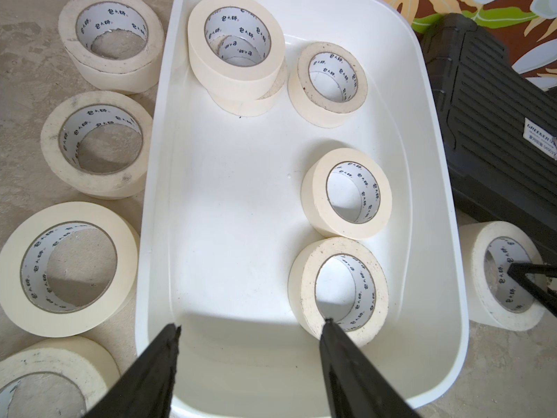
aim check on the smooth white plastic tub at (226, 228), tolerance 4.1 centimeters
No.
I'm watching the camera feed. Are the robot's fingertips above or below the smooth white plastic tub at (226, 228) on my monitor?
Below.
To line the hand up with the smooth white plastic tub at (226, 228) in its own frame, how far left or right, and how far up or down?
3.6 centimeters to the left, 7.0 centimeters down.
